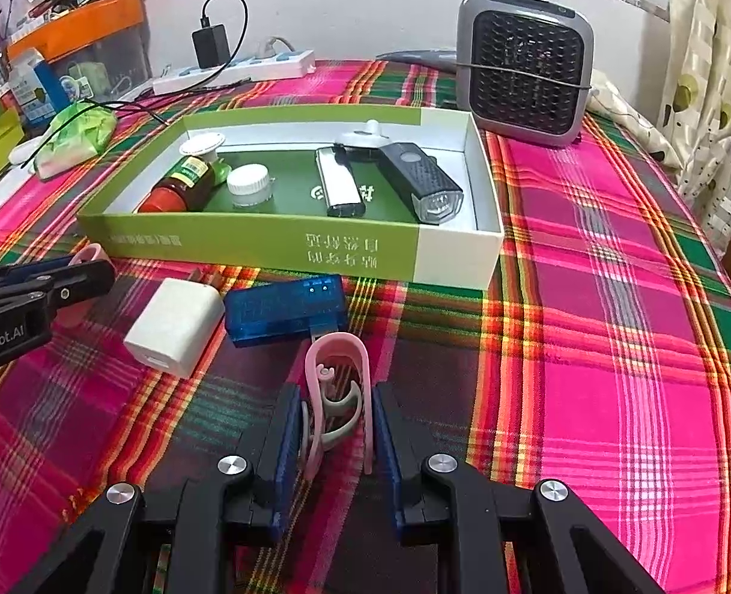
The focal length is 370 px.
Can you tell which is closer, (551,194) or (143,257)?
(143,257)

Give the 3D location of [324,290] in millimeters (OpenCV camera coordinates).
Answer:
(-17, -3, 156)

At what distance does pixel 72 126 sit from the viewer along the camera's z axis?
28.9 cm

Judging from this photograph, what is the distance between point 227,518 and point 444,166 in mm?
248

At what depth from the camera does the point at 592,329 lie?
6.16 inches

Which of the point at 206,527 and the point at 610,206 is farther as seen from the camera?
the point at 610,206

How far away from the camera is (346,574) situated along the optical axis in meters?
0.10

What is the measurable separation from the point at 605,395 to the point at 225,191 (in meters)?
0.25

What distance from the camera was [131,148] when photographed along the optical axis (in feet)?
1.03

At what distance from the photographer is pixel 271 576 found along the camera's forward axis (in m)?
0.09

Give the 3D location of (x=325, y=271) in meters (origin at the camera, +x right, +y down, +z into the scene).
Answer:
(-0.019, -0.012, 0.179)

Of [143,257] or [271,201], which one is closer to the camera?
[143,257]

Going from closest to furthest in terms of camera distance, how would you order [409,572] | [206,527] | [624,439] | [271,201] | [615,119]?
1. [206,527]
2. [409,572]
3. [624,439]
4. [271,201]
5. [615,119]

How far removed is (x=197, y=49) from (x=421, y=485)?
23.29 inches

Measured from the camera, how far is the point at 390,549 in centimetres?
10.1

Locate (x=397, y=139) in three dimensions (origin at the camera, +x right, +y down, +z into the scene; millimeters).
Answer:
(26, -120, 263)

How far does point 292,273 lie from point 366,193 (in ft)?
0.26

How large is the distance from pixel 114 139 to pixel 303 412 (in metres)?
0.43

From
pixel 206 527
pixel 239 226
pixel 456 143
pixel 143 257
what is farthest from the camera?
pixel 456 143

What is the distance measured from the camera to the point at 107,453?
11.7cm

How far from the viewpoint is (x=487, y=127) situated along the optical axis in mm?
286

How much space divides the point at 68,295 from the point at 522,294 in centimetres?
21.4

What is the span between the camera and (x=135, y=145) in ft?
1.04
